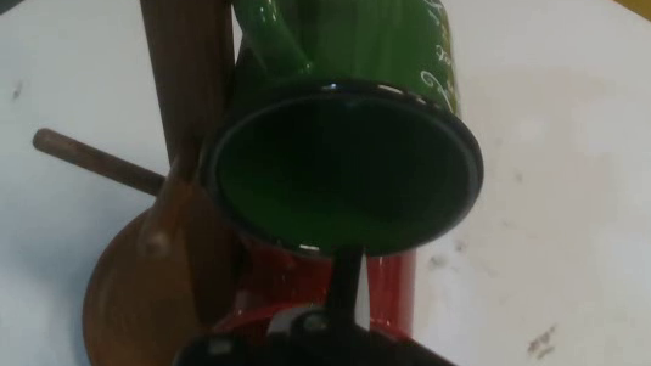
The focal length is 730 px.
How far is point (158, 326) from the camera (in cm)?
41.1
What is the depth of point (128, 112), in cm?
50.3
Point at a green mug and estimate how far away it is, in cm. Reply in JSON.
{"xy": [344, 147], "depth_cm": 29.2}
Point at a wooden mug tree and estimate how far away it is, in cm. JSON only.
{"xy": [161, 287], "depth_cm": 42.1}
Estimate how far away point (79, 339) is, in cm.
41.5
